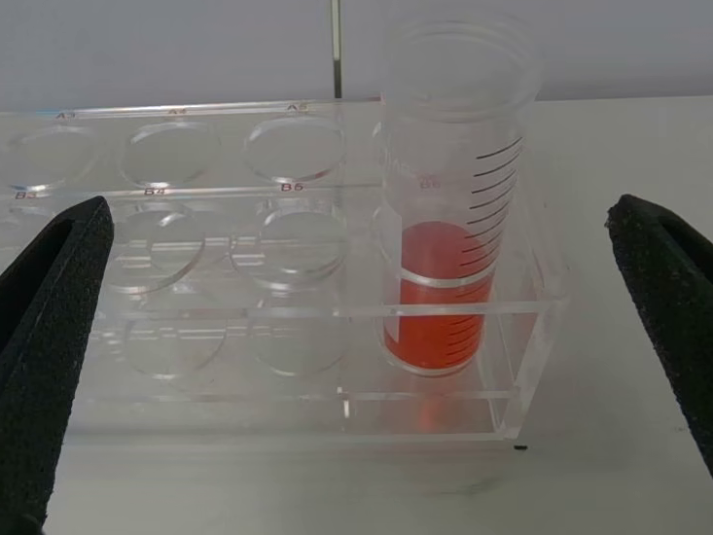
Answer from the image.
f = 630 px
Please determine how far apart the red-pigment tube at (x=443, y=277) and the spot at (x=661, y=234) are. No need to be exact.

Around 56 millimetres

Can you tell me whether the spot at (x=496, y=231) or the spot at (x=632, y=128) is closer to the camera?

The spot at (x=496, y=231)

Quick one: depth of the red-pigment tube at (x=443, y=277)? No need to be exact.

Around 148 millimetres

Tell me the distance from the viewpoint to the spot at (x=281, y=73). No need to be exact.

Around 310 millimetres

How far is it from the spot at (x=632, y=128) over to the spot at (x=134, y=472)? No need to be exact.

Around 268 millimetres

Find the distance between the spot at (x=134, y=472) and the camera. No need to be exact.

Around 211 millimetres

